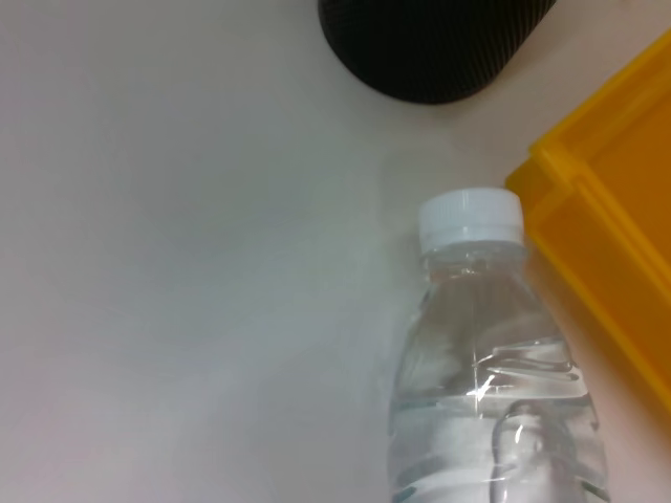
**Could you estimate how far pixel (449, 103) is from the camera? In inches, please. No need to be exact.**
approx. 10 inches

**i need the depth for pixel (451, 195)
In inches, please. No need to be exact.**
approx. 7 inches

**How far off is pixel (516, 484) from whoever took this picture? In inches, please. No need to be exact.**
approx. 7 inches

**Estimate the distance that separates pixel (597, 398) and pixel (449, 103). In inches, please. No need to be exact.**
approx. 5 inches

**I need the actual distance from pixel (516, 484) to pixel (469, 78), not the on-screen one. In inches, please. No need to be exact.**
approx. 5 inches

